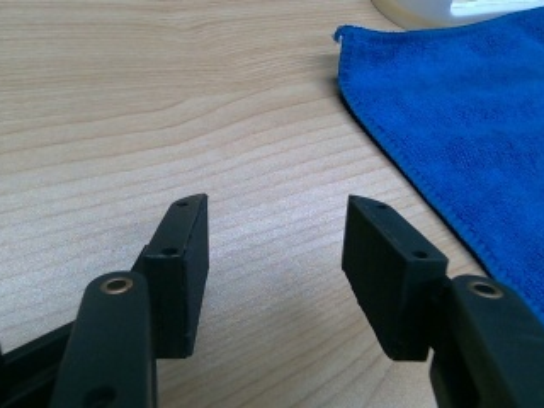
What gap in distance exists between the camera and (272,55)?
0.186 metres

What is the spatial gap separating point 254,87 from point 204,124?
3.5 centimetres

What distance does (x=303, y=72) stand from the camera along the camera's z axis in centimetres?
18.5

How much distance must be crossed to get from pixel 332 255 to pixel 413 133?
0.080m

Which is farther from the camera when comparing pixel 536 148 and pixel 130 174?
pixel 536 148

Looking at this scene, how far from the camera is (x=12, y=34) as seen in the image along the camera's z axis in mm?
149

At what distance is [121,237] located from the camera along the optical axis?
0.377 ft

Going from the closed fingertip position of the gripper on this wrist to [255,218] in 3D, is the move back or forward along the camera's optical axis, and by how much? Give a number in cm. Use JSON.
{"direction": "forward", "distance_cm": 1.8}

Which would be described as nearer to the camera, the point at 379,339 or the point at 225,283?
the point at 379,339

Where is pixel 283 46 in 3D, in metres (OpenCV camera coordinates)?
(0.005, -0.081, 0.192)

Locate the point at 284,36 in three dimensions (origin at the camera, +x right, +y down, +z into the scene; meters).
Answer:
(0.006, -0.089, 0.197)

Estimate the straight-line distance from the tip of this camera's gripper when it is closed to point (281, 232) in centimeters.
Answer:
1.9

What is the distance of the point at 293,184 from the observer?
0.145 m

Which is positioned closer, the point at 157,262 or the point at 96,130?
the point at 157,262

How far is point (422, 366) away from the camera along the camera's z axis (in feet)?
0.392

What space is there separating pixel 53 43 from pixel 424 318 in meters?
0.173

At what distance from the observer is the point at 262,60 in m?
0.182

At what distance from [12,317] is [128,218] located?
0.140 ft

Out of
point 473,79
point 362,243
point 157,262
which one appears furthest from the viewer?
point 473,79

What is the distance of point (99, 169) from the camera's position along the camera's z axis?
126 millimetres

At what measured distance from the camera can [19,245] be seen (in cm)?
10.5

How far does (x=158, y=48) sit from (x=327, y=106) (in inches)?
3.27

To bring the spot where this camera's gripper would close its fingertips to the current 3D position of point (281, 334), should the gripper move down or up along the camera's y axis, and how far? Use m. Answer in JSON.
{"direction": "down", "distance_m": 0.032}

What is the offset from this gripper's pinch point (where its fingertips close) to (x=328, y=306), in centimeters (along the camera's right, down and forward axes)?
(1.8, 2.6, 0.8)

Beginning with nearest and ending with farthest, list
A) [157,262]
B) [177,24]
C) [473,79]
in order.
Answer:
[157,262] → [177,24] → [473,79]

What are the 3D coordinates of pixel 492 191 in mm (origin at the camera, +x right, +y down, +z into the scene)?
(95, -6, 168)

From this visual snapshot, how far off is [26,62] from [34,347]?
0.133 meters
